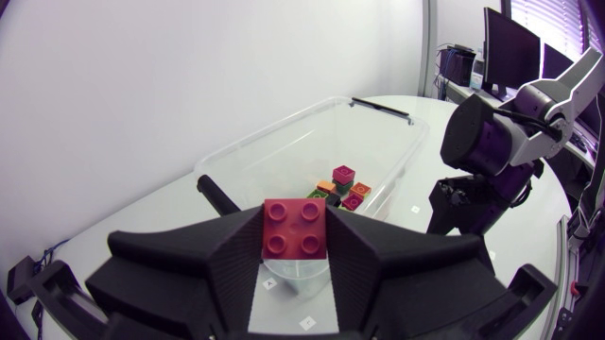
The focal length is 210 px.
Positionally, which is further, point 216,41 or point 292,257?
point 216,41

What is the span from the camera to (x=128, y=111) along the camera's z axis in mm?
373

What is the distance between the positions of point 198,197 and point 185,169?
0.418 feet

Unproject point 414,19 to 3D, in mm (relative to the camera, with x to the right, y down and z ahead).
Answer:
(755, -843, 986)

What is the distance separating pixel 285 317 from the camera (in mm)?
229

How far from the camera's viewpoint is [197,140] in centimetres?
52.1

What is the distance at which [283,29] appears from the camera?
1.790 feet

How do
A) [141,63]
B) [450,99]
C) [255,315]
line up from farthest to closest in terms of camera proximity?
[450,99], [141,63], [255,315]

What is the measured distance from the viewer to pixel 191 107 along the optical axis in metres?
0.477

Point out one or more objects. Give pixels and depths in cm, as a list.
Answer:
- red square four-stud duplo brick (295, 228): 9.7 cm

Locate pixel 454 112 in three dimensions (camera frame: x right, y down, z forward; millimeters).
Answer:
(155, -40, 162)

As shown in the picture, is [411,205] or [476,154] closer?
[476,154]

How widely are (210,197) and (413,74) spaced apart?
1451 millimetres

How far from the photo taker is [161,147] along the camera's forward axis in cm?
46.0

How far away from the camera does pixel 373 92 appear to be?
3.149 ft

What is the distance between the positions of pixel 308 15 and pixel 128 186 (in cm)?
71.8

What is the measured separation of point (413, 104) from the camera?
0.768 meters

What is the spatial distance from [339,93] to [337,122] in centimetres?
46.9
